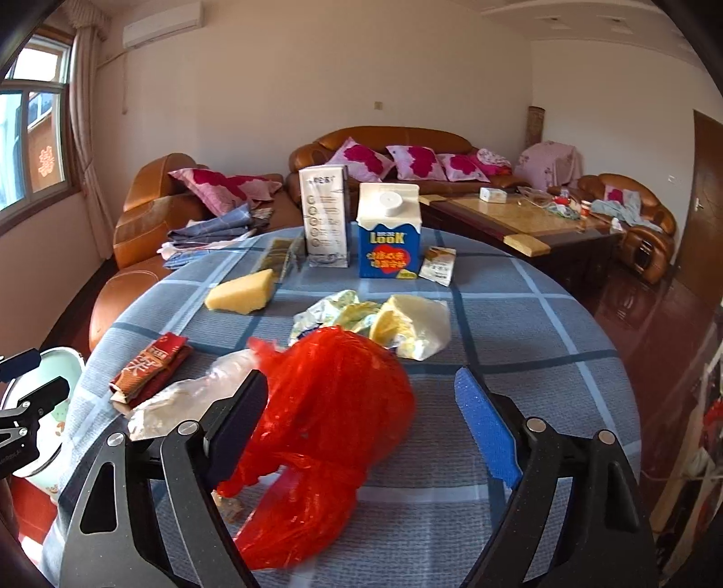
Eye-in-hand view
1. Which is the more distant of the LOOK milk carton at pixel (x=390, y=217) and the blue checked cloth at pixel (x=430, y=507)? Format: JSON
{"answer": "LOOK milk carton"}
